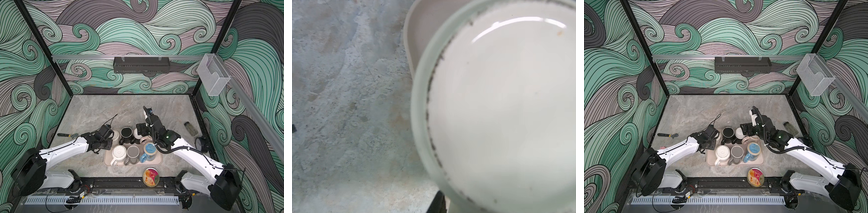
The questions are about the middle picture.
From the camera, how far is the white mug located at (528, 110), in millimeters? The white mug located at (528, 110) sits about 52mm away.
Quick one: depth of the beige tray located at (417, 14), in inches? Close to 5.1in.
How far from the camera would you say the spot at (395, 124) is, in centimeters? Depth: 14.9cm.
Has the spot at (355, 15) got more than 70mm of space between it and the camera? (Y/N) Y
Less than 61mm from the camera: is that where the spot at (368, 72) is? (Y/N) N
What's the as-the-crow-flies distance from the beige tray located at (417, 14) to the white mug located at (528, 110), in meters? roughly 0.112m
